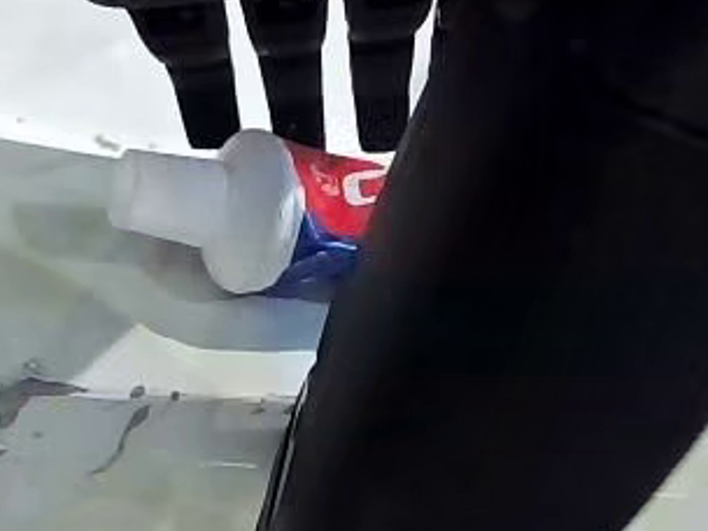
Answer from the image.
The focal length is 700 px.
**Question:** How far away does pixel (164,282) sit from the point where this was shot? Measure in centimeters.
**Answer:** about 14.4 cm

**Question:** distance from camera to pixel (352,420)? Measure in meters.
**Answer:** about 0.063 m

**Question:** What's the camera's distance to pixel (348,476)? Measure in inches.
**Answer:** about 2.6 in

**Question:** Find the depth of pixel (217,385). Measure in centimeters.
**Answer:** about 13.4 cm

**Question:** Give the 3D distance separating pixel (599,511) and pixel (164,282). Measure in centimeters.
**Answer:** about 10.1 cm

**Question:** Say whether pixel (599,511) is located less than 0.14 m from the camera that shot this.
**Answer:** yes

